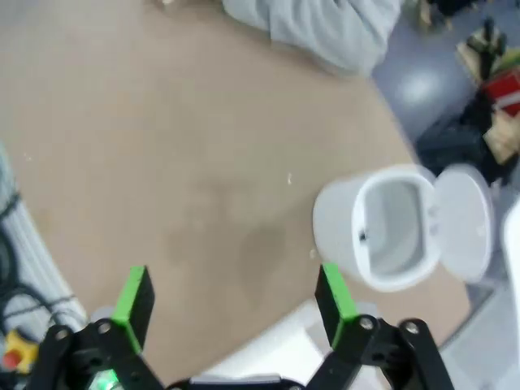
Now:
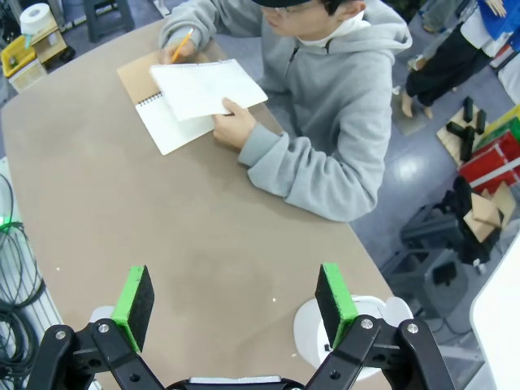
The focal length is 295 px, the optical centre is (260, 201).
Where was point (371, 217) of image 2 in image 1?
hidden
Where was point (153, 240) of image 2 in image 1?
[137, 107]
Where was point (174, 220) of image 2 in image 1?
[163, 82]
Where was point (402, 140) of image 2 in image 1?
[421, 46]
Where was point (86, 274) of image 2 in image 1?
[56, 159]
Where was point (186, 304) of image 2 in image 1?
[177, 185]
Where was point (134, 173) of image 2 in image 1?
[116, 35]
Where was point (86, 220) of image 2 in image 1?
[58, 96]
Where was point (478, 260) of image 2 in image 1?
[498, 179]
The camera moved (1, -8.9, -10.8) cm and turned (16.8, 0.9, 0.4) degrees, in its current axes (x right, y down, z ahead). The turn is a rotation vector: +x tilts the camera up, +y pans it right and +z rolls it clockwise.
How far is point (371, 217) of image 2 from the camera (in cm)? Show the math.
In image 1: hidden, so can't triangulate
Depth by eye ≈ 161.9 cm
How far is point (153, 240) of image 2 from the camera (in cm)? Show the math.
In image 1: (137, 107)
Lens distortion: too large to triangulate
Depth by eye ≈ 52.3 cm
